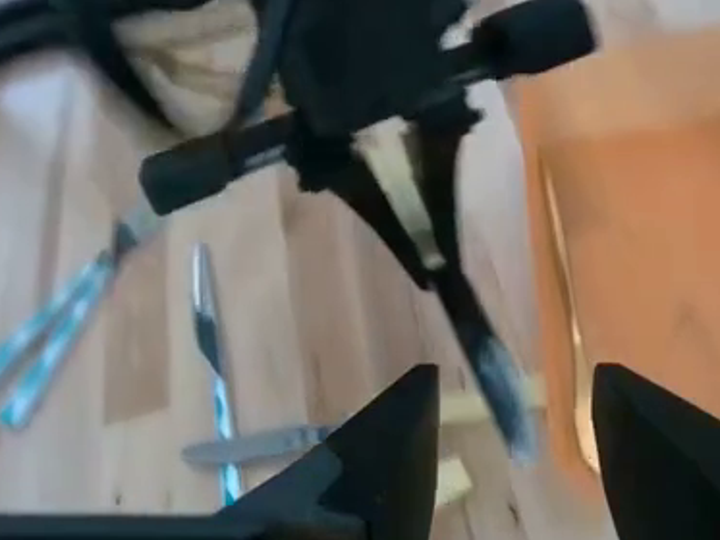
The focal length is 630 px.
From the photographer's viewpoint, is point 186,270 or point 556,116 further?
point 186,270

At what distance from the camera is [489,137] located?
1.406 ft

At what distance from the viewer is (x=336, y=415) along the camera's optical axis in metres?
0.364

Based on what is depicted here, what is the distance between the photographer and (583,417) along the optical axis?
12.39 inches

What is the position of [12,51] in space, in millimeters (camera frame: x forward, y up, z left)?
(657, 209, 328)

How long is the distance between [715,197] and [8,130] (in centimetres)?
58.7

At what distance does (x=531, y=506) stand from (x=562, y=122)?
25.2 cm

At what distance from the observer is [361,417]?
0.084 meters

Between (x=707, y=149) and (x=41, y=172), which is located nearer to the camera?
(x=707, y=149)

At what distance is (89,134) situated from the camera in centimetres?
57.0

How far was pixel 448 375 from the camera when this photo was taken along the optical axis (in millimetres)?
353

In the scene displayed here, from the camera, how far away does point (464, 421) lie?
33.6 centimetres

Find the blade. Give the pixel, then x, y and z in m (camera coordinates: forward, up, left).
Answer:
[485, 377], at (0.238, -0.042, -0.049)

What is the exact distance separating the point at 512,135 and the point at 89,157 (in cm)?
34.9

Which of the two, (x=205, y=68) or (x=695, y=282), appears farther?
(x=205, y=68)

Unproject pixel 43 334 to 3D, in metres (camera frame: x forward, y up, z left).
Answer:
(0.466, -0.045, 0.215)

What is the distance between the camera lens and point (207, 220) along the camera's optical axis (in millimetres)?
475

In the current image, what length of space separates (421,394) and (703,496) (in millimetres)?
40
